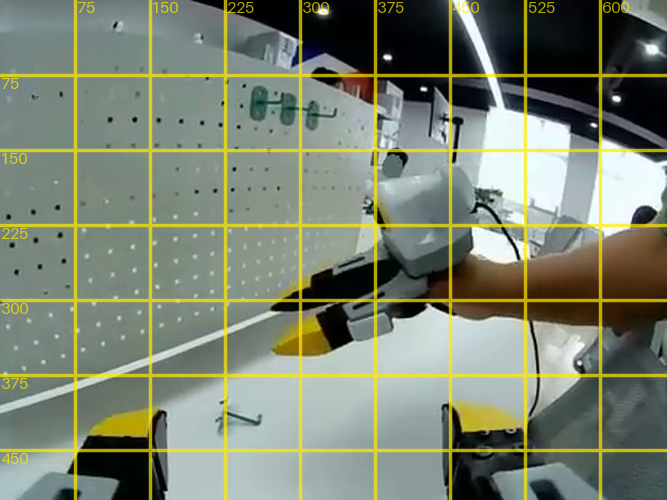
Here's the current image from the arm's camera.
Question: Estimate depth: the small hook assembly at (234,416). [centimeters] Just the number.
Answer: 26.5

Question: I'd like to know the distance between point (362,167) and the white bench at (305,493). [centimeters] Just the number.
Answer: 52.5

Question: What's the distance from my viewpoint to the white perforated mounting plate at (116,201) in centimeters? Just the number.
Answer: 23.7

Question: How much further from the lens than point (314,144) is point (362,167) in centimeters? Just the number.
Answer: 12.7

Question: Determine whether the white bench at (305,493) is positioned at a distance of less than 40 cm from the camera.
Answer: yes

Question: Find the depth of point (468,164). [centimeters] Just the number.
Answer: 519.3

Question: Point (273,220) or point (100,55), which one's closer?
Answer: point (100,55)

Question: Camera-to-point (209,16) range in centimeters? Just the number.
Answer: 224.3

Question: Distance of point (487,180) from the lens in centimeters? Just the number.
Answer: 504.9

